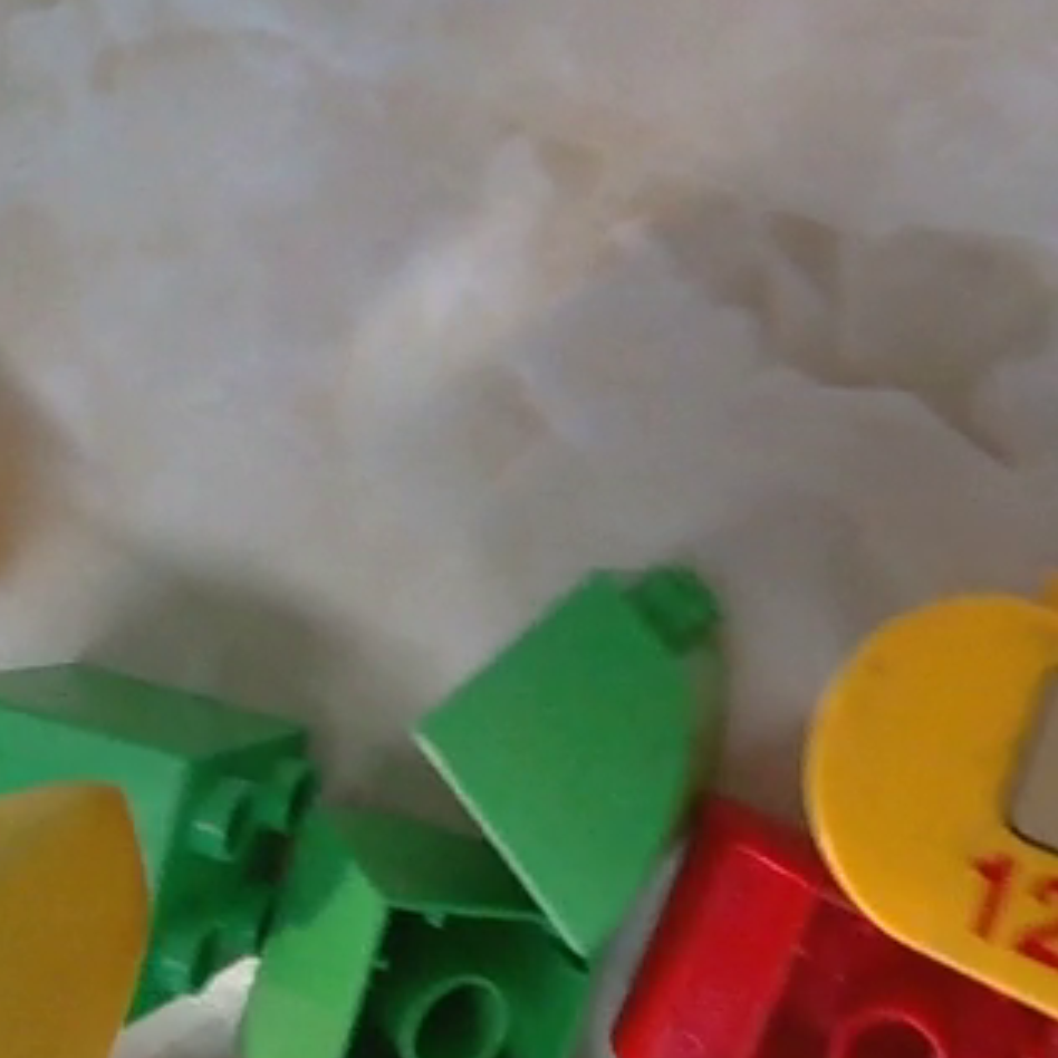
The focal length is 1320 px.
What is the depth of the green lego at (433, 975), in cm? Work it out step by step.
True span ≈ 4.0 cm
Edges: (259, 975), (587, 975)
Span in pixels = 587 - 259 = 328 px
Depth = focal length · true span / span in pixels = 1320 · 4.0 / 328 = 16.1 cm
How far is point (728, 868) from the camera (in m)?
0.15
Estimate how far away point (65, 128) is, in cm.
20.5
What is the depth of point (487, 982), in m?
0.16
